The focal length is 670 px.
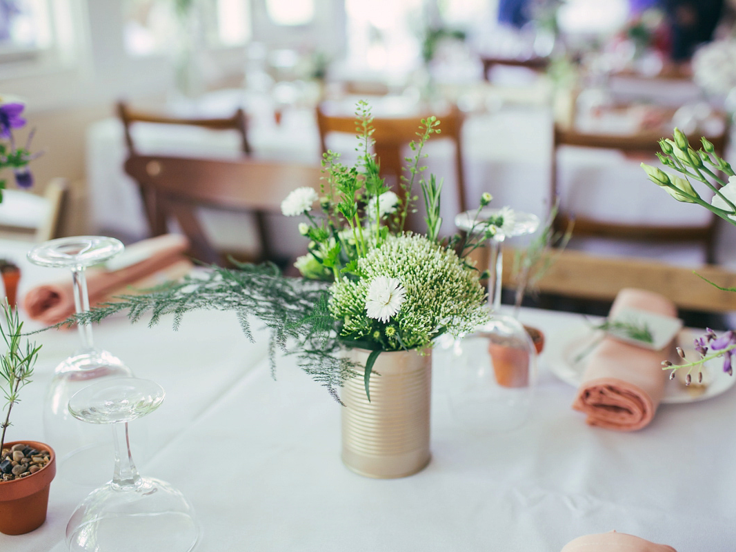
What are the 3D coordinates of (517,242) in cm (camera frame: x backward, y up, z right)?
(-232, 12, 52)

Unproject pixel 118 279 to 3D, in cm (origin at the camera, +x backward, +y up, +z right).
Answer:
(-123, -1, -46)

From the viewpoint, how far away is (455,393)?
938 millimetres

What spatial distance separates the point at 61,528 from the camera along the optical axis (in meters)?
0.72

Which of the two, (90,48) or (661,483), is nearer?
(661,483)

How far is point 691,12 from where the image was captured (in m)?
5.21

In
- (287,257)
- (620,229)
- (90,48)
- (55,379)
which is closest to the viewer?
(55,379)

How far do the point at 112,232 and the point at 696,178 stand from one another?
2.66m

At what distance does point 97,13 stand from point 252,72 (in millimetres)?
804

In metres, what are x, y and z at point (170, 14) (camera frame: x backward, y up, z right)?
(-3.51, 1.37, -1.03)

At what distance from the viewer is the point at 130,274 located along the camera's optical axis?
126 cm

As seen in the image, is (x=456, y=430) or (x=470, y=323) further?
(x=456, y=430)

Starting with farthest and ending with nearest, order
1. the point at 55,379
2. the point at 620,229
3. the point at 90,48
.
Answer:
the point at 90,48
the point at 620,229
the point at 55,379

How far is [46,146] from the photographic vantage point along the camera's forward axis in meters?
3.18

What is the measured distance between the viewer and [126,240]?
9.29 ft

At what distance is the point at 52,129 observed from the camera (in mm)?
3213

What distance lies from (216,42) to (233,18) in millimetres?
334

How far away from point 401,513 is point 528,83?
3.56 meters

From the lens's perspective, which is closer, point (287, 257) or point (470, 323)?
point (470, 323)

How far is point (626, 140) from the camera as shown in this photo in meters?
1.74

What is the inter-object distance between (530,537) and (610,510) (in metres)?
0.11

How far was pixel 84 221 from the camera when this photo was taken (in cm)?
336

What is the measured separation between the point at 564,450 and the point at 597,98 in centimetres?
252
